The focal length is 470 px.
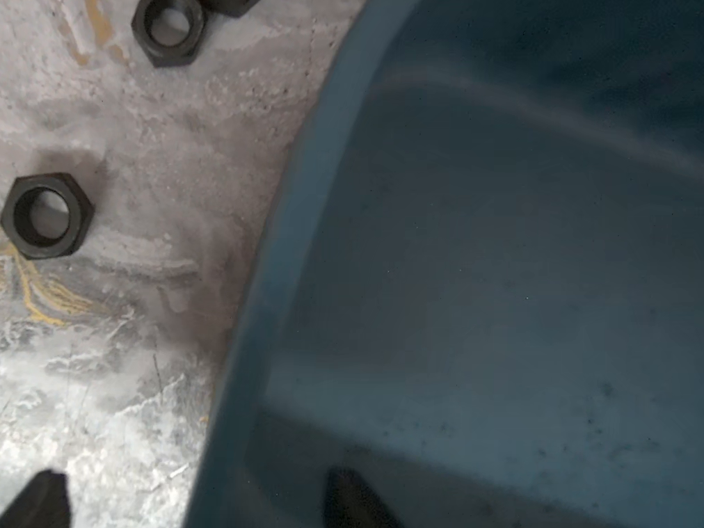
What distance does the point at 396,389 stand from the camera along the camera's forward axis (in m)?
0.150

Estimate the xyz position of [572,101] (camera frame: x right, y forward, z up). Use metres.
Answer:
(0.057, 0.153, 0.043)

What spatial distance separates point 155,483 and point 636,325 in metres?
0.151

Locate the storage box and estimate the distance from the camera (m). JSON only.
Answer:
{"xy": [572, 179], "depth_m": 0.162}

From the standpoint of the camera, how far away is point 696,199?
0.578 ft

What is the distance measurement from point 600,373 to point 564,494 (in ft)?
0.119

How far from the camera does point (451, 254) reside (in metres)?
0.151

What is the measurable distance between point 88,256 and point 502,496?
142mm

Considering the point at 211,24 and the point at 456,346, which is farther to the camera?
the point at 456,346

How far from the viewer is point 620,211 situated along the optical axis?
168 mm

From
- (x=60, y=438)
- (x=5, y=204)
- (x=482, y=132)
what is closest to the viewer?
(x=5, y=204)

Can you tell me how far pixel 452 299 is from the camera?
6.03 inches

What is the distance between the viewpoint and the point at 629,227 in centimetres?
17.0

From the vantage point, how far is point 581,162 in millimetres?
162

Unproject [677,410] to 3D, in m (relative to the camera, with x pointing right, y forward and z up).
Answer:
(0.093, 0.185, -0.041)

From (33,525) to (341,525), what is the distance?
54 mm

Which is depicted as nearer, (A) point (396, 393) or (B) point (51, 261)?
(B) point (51, 261)

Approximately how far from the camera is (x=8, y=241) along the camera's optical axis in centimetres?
10.9
